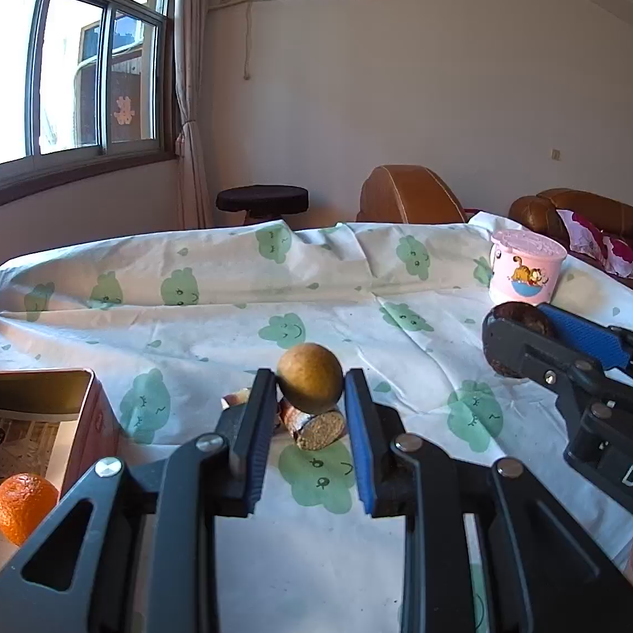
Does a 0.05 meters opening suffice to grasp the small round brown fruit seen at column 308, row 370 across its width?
Yes
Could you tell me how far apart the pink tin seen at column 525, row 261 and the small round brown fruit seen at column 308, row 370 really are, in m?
Estimated: 0.327 meters.
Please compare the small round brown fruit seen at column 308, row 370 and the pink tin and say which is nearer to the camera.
Should be the small round brown fruit.
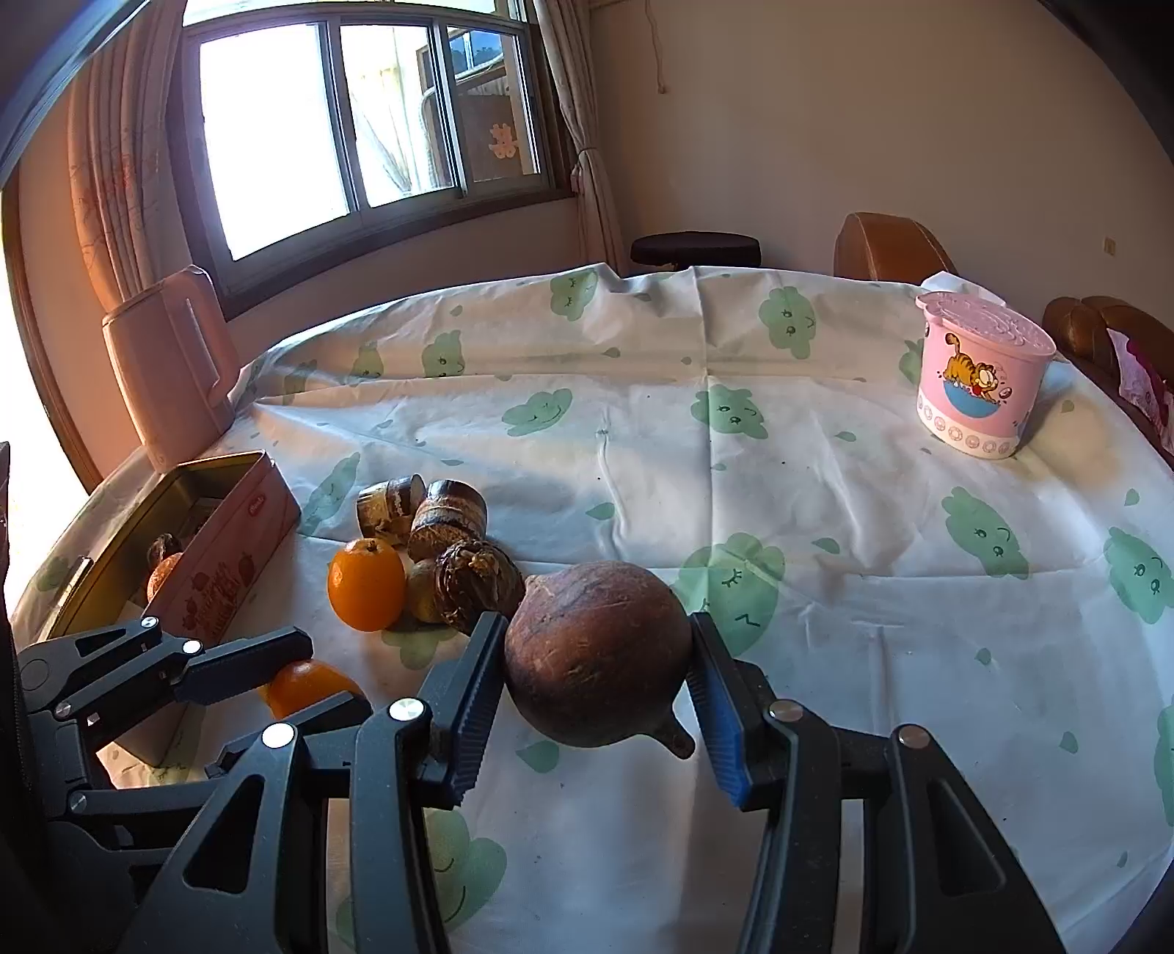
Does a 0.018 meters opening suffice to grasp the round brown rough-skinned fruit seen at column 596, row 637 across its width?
No
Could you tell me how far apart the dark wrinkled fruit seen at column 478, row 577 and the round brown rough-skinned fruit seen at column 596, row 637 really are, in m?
Estimated: 0.076 meters.
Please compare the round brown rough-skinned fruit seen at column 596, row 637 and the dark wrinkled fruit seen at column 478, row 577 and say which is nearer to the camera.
Should be the round brown rough-skinned fruit.
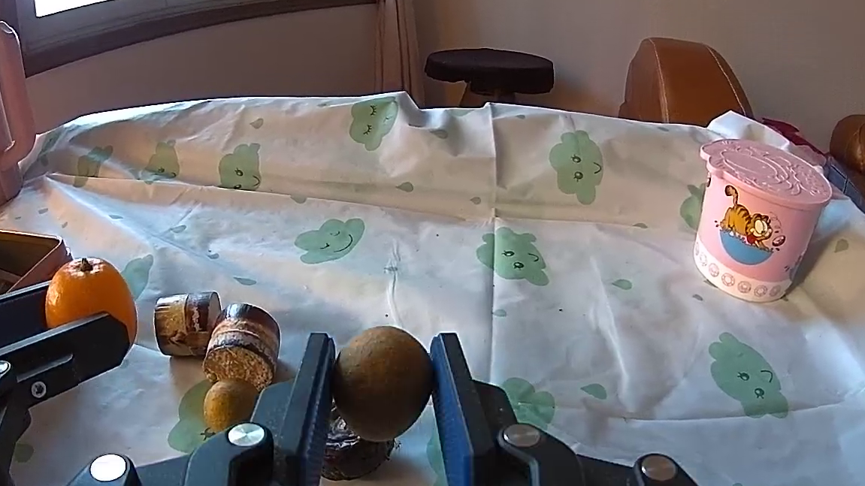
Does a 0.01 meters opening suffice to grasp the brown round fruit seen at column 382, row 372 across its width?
No
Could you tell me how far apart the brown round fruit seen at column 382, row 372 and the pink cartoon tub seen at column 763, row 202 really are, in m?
Estimated: 0.251 meters.
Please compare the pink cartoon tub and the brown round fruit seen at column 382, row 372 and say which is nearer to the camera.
Should be the brown round fruit.
